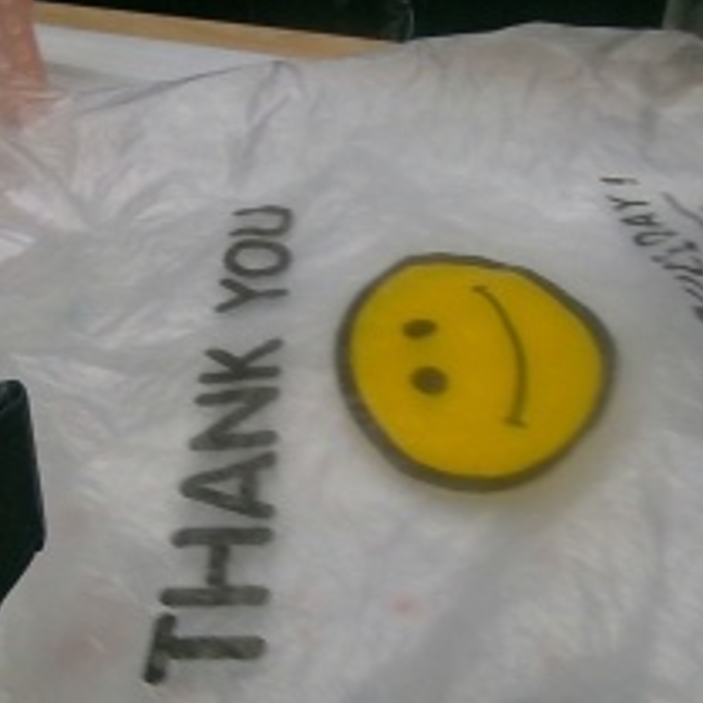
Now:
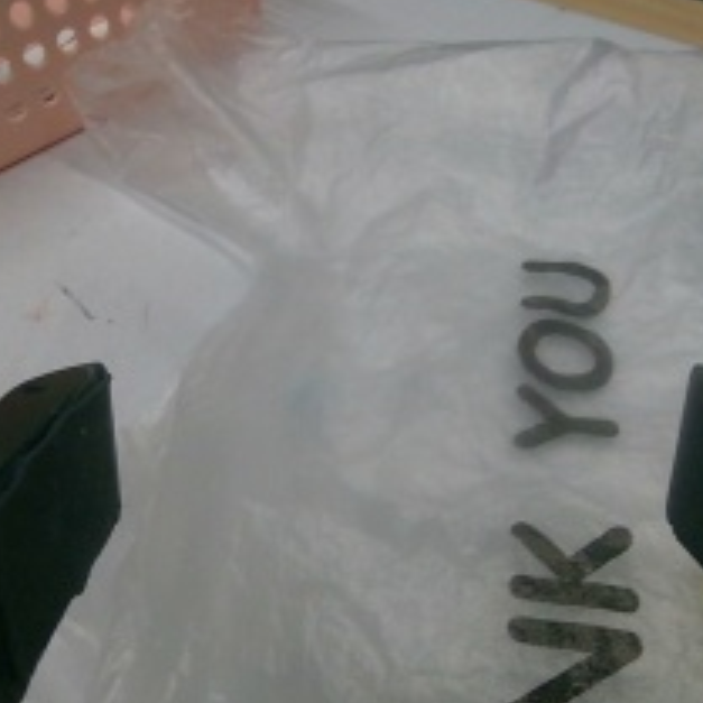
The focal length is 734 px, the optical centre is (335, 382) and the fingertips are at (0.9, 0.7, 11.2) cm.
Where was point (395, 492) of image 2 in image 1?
[126, 345]
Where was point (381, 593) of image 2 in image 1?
[111, 397]
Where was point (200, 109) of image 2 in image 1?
out of view
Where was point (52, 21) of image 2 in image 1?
out of view
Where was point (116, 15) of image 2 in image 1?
out of view
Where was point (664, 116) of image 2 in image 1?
[323, 103]
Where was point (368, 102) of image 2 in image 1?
[118, 126]
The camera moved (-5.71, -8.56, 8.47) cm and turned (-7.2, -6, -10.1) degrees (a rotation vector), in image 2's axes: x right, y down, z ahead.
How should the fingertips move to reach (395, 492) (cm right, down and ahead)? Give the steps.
In image 1: (126, 345)
Lens distortion: small
Without the rotation = (126, 345) rotated by (7.2, 6, 10.1) degrees = (222, 224)
Parallax in y = 224 - 492 = -268 px
Pixels from centre = 224 - 382 = -158 px
Depth = (focal length * move down - pixels from centre * move ahead) / parallax = (734 * (-8.56) - (-158) * 8.47) / (-268) = (-6283.04 - (-1338.26)) / (-268) = -4944.78 / (-268) = 18.5 cm
Right of the camera = (x - centre x) * depth / focal length = (395 - 335) * 18.5 / 734 = 1.5 cm
Down from the camera = (y - centre y) * depth / focal length = (492 - 382) * 18.5 / 734 = 2.8 cm
From the fingertips = (right, down, depth) - fingertips = (1.5, 2.8, 18.5) - (0.9, 0.7, 11.2) = (0.6, 2.1, 7.3) cm
Would closing now pinch that exact spot? no
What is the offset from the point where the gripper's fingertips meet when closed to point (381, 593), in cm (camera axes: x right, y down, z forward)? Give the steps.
In image 1: (111, 397)
Lens distortion: small
Without the rotation = (111, 397) rotated by (7.2, 6, 10.1) degrees = (200, 273)
Parallax in y = 273 - 593 = -320 px
Pixels from centre = 273 - 382 = -109 px
Depth = (focal length * move down - pixels from centre * move ahead) / parallax = (734 * (-8.56) - (-109) * 8.47) / (-320) = (-6283.04 - (-923.23)) / (-320) = -5359.81 / (-320) = 16.7 cm
Right of the camera = (x - centre x) * depth / focal length = (381 - 335) * 16.7 / 734 = 1.0 cm
Down from the camera = (y - centre y) * depth / focal length = (593 - 382) * 16.7 / 734 = 4.8 cm
From the fingertips = (right, down, depth) - fingertips = (1.0, 4.8, 16.7) - (0.9, 0.7, 11.2) = (0.1, 4.1, 5.5) cm
Would closing now pinch that exact spot? no
